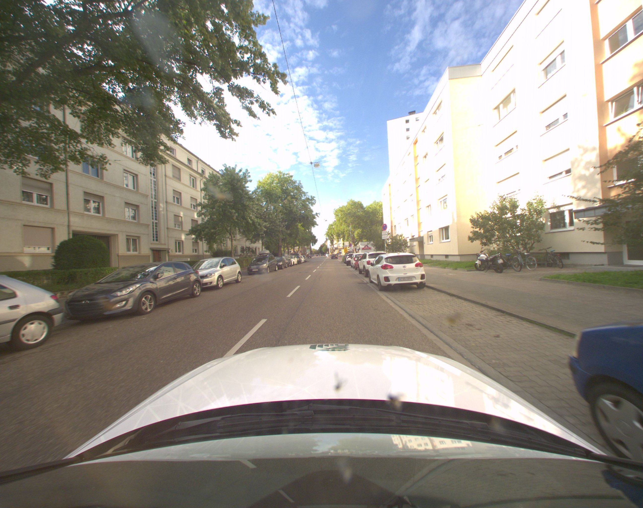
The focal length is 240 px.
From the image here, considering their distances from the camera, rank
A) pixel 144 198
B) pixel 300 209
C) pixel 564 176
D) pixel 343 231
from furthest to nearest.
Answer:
pixel 343 231
pixel 300 209
pixel 144 198
pixel 564 176

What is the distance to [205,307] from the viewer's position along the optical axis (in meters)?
6.96

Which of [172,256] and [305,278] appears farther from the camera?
[172,256]

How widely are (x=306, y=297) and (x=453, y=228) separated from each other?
54.6 ft

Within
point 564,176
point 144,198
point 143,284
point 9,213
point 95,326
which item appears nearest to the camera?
point 95,326

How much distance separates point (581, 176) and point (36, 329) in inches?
775

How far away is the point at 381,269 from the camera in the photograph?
936cm

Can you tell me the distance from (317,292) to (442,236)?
712 inches

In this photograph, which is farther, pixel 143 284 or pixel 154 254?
pixel 154 254

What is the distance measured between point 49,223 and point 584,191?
30999 mm

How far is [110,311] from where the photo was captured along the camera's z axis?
5.96 m

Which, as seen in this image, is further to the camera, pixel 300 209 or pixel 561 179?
pixel 300 209

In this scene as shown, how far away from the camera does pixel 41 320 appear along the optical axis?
4.48 metres

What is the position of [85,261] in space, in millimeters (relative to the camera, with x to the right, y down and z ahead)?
(-12479, 470, 12466)

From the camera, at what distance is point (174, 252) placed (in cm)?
2856

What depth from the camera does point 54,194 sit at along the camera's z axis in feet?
53.5

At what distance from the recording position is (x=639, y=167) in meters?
5.74

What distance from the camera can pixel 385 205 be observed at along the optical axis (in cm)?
5422

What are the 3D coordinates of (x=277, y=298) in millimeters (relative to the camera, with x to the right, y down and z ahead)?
(-1645, 1542, 8231)

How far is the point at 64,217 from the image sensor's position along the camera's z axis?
16885 mm

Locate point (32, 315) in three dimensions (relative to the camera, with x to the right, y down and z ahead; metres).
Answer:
(-5.35, 1.13, 4.38)

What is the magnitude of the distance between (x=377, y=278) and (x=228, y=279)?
7808mm

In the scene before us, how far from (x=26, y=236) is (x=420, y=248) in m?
33.9
